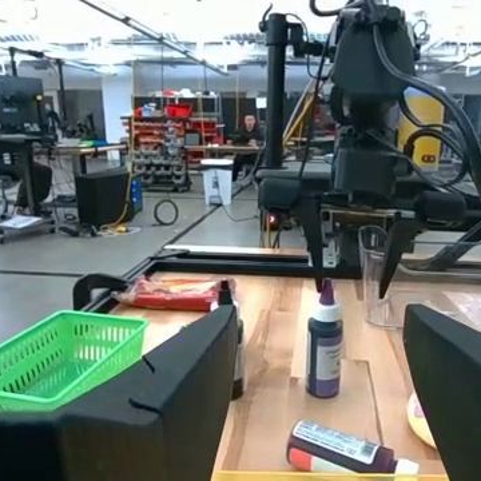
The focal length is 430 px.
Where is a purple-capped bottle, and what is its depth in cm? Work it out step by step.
Location: (326, 321)
Opposite edges: (324, 282), (324, 397)
Size in the image = 397 - 282 = 115 px
Physical size ~ 11.3 cm
Depth = focal length * physical size / size in the image = 430 * 11.3 / 115 = 42.3 cm
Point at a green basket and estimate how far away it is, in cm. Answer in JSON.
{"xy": [76, 348], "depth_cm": 48.0}
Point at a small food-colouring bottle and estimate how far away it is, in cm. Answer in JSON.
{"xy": [324, 449], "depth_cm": 31.7}
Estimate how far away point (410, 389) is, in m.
0.445
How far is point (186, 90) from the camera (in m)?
5.013
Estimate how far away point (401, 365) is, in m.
0.492
